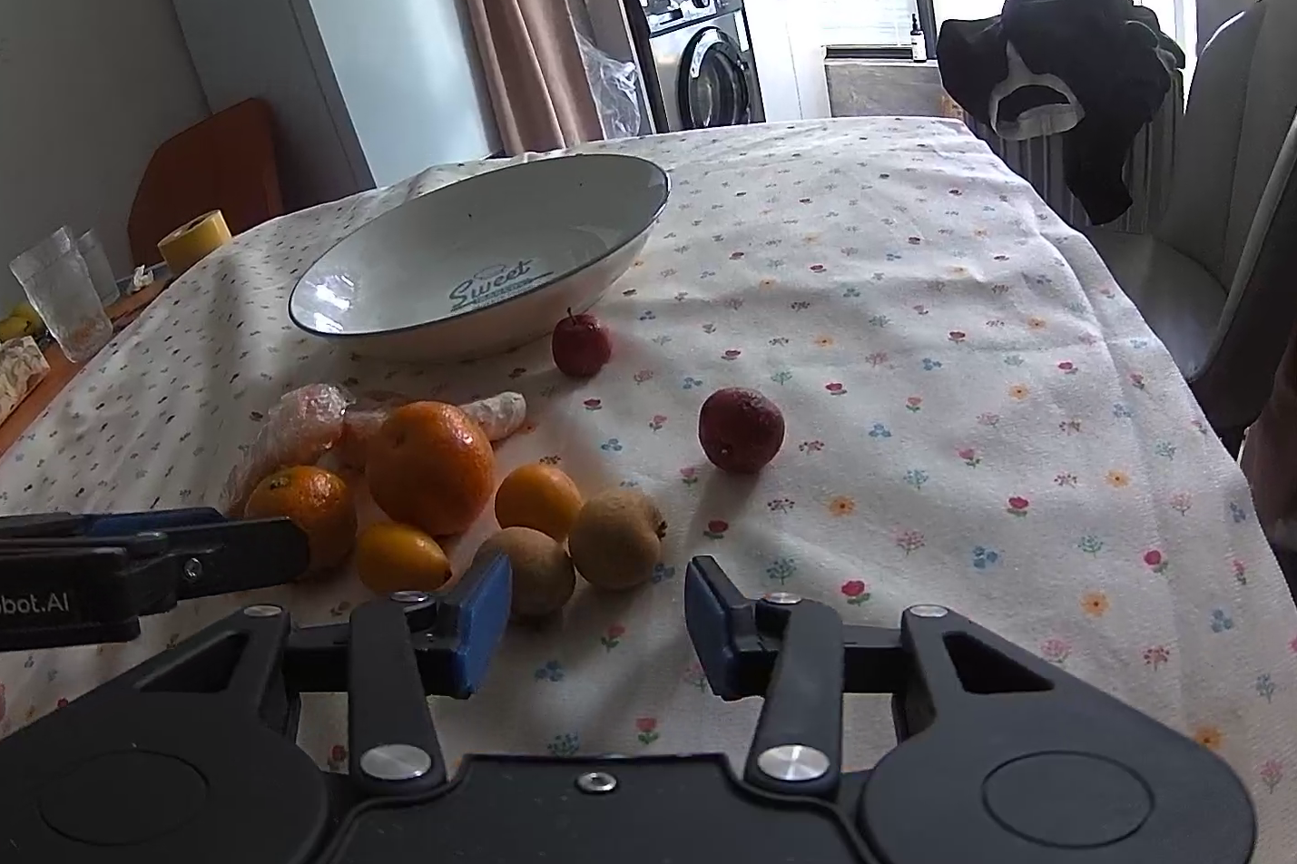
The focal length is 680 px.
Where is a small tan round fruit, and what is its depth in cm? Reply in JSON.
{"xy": [619, 529], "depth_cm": 17.1}
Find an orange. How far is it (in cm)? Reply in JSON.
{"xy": [427, 464], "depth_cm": 19.7}
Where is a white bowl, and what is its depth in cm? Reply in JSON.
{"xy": [467, 271], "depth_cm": 37.3}
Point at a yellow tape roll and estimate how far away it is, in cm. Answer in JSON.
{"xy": [185, 247], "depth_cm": 59.0}
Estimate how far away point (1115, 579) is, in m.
0.13
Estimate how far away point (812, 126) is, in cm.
47.7
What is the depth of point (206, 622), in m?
0.20
